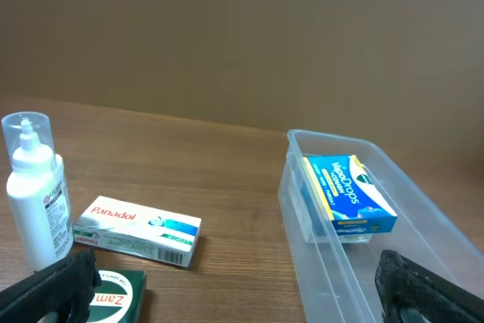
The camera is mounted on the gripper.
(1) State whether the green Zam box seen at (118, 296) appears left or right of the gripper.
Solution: Left
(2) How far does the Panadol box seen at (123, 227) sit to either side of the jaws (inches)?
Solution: 4.5 inches left
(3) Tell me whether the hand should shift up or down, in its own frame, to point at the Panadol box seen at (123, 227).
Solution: Down
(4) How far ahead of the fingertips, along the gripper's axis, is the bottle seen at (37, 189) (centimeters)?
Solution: Around 11.8 centimeters
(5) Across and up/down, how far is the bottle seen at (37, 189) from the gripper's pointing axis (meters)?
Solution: 0.154 meters left, 0.044 meters down
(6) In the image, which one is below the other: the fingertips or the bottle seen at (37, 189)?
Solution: The fingertips
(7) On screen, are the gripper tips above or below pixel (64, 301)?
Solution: Above
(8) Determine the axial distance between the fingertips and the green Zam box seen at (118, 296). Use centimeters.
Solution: Around 8.6 centimeters
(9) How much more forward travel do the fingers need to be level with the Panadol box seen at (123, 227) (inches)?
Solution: Around 6.2 inches
